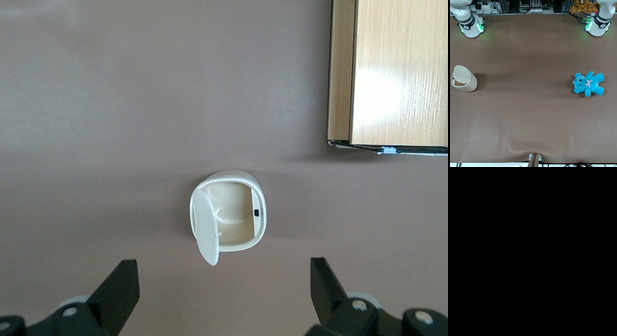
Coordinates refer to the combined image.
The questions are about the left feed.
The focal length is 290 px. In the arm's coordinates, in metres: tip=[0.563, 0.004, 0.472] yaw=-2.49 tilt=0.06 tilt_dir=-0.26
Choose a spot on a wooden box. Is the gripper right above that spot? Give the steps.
Wooden box: pixel (397, 60)
Going straight down, the gripper lands at: (249, 161)
Offset right in the image ≈ 0.241 m
Offset up in the image ≈ 0.172 m
Image right, in the arm's axes = (cos(yaw), sin(yaw)) = (cos(-2.49), sin(-2.49)) = (-0.795, -0.606)
Image up, in the arm's axes = (-sin(yaw), cos(yaw)) = (0.606, -0.795)
Move = offset right * image right + offset up * image up = 0.241 * (-0.795, -0.606) + 0.172 * (0.606, -0.795) = (-0.087, -0.283) m
Goal = tip + move = (0.563, 0.004) + (-0.087, -0.283) = (0.476, -0.279) m
Length of the move = sqrt((-0.087)^2 + (-0.283)^2) = 0.296 m
Lined up (within 0.02 m)? 0.296 >= 0.02, so no
